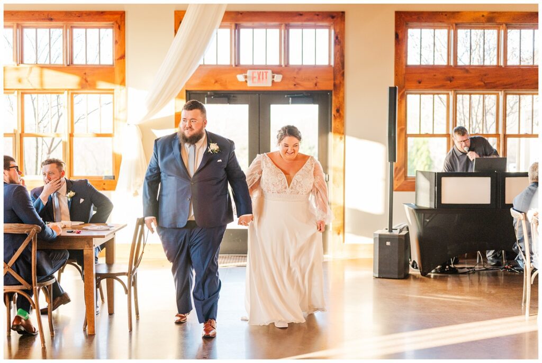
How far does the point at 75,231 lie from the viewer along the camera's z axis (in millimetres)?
4016

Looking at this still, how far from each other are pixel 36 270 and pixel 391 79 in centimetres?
524

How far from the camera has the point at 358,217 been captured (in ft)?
23.9

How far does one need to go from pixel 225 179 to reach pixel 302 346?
1.33m

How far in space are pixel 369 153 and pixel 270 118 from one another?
1434 millimetres

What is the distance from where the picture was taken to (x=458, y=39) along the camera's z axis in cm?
729

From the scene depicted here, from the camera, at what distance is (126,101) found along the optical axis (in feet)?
23.7

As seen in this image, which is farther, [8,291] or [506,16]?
[506,16]

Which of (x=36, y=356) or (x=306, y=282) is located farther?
(x=306, y=282)

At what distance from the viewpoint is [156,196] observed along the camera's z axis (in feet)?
13.1

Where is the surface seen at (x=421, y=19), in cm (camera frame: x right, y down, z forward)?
(204, -220, 719)

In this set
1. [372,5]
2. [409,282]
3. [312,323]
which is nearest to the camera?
[312,323]

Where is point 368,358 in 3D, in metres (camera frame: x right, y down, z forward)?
(0.63, 1.15, 3.44)

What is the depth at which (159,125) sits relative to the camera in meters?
7.24

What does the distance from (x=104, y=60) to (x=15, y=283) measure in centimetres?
440

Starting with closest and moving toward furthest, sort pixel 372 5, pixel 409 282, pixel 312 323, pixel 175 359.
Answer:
1. pixel 175 359
2. pixel 312 323
3. pixel 409 282
4. pixel 372 5

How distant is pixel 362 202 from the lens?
23.9ft

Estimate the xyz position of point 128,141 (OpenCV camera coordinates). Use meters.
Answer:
(-1.90, -0.54, 7.03)

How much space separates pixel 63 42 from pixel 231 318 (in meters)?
4.87

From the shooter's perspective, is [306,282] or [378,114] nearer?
[306,282]

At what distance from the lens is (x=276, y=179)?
421 centimetres

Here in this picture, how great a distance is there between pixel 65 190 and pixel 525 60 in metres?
6.21

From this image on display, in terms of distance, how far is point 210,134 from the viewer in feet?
13.0
